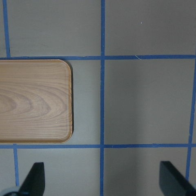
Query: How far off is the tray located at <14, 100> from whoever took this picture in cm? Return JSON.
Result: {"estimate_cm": 49.3}
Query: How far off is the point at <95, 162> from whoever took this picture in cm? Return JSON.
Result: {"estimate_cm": 53.4}
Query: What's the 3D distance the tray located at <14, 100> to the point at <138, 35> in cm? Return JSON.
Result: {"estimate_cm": 36.5}
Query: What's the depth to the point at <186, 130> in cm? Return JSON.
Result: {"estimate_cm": 53.3}
